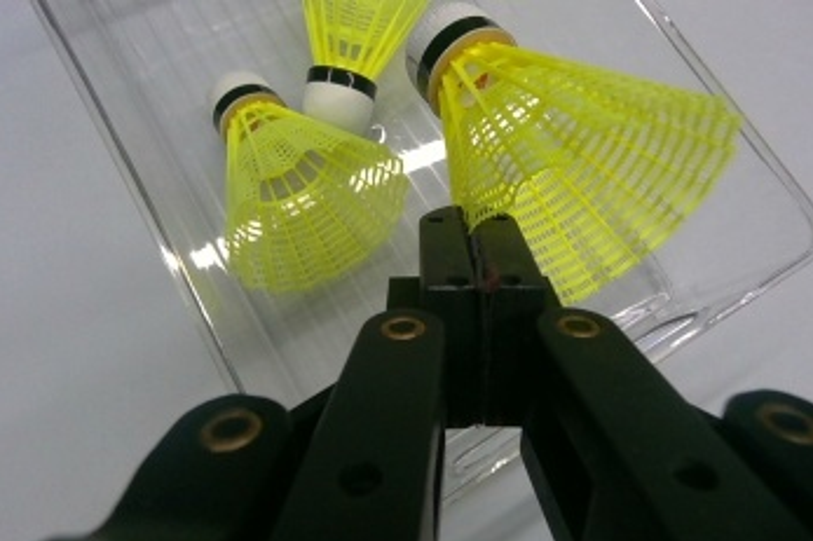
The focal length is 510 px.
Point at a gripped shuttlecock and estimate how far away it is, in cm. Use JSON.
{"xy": [357, 29], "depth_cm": 18.7}
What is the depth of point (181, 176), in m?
0.203
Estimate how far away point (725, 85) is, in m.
0.241
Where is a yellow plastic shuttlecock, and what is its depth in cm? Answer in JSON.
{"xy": [305, 176], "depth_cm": 19.6}
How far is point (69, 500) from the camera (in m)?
0.172
